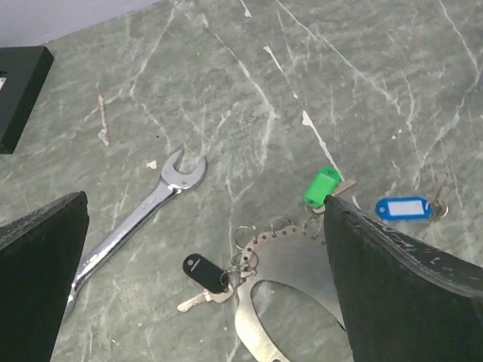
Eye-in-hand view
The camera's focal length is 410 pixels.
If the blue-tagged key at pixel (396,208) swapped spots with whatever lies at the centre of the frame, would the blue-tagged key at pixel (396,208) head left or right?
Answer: left
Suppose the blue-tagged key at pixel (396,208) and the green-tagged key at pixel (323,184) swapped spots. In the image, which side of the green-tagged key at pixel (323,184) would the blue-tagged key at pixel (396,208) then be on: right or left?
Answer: left
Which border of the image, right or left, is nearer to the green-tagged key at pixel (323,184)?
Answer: right
